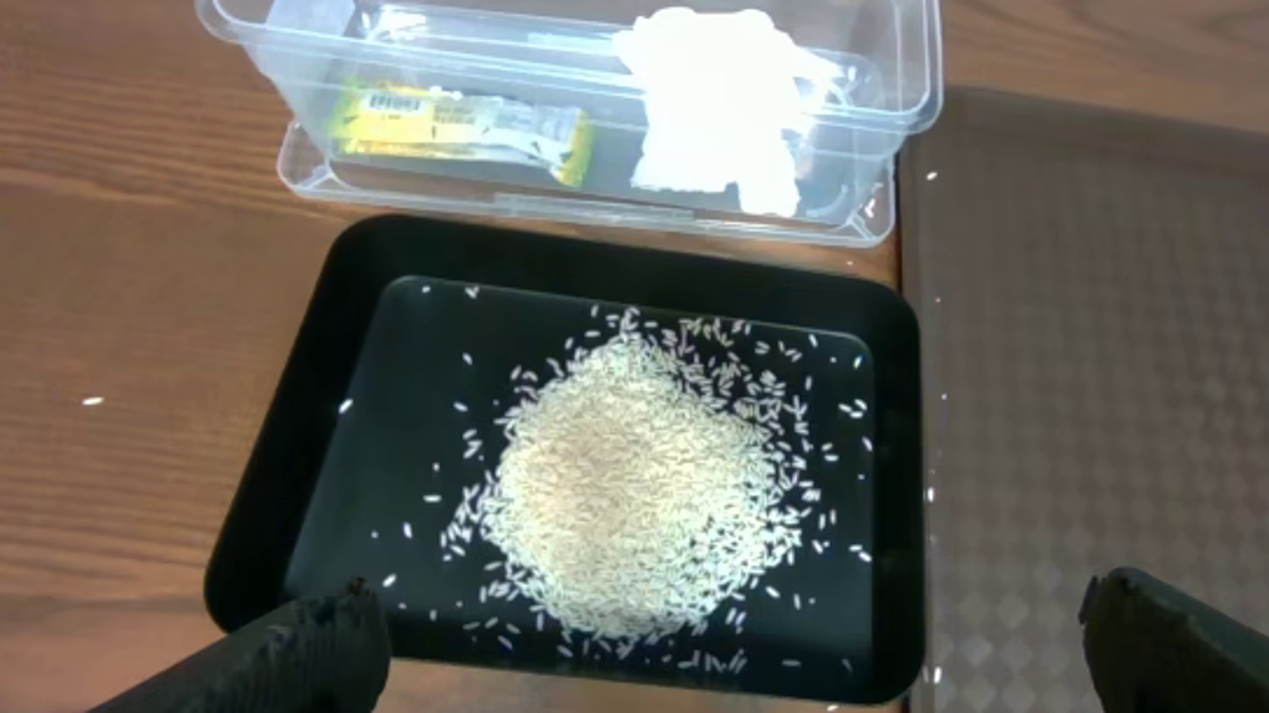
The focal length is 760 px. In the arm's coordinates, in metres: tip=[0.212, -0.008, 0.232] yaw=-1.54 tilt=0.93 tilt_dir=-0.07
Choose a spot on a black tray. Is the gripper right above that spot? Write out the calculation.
Black tray: pixel (304, 438)
Going straight down, the gripper lands at: (647, 694)
Offset right in the image ≈ -0.153 m
Offset up in the image ≈ 0.098 m
Image right, in the arm's axes = (cos(yaw), sin(yaw)) = (cos(-1.54), sin(-1.54)) = (0.031, -1.000)
Image up, in the arm's axes = (-sin(yaw), cos(yaw)) = (1.000, 0.031)
Move = offset right × image right + offset up × image up = -0.153 × (0.031, -1.000) + 0.098 × (1.000, 0.031) = (0.093, 0.156) m
New position = tip + move = (0.212, -0.008) + (0.093, 0.156) = (0.305, 0.148) m
Length of the move = √(0.093² + 0.156²) = 0.182 m
Lined up (within 0.02 m)? 0.182 ≥ 0.02, so no
